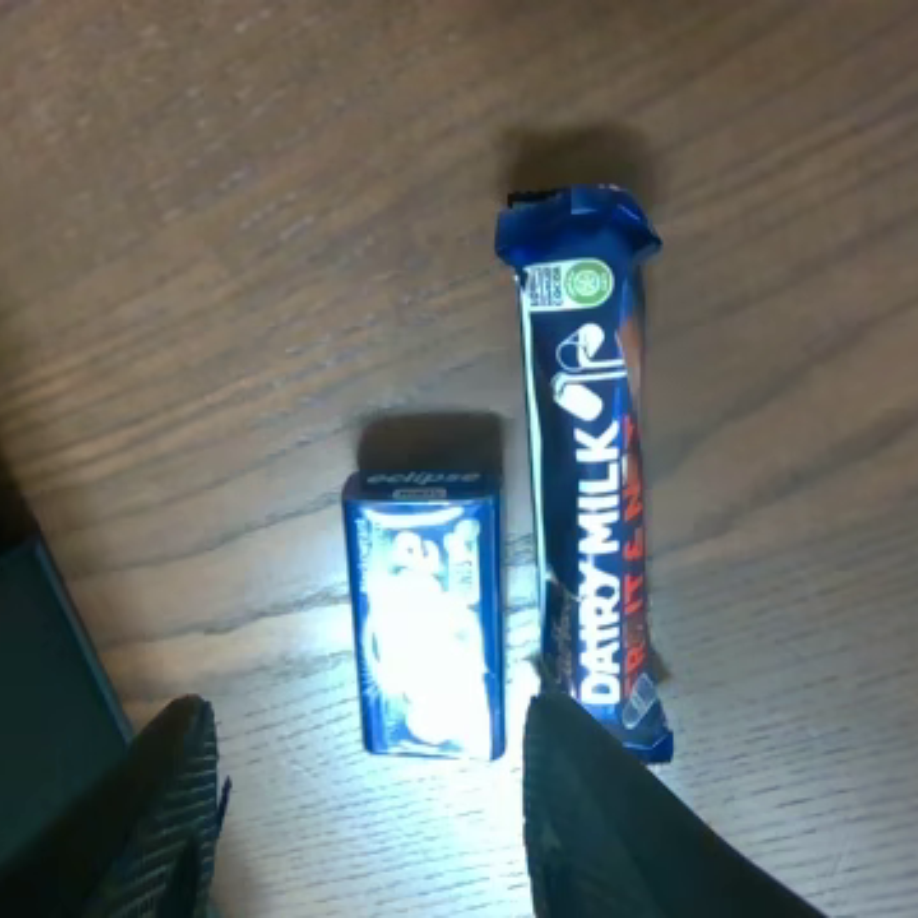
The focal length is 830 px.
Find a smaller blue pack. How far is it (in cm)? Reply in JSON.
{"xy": [422, 513], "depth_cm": 20.0}
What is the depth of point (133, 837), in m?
0.063
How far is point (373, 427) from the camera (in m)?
0.219
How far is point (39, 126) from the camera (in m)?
0.211
